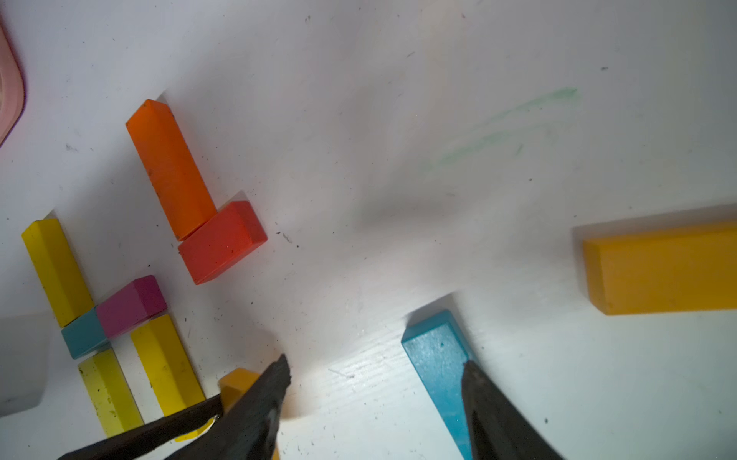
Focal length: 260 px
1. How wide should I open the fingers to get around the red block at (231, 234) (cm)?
3.2cm
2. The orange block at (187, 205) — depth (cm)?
17.6cm
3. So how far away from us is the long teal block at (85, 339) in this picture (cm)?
22.7cm
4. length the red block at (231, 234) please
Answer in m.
0.061m
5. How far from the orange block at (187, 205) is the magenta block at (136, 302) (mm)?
94mm
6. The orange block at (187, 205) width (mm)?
32mm
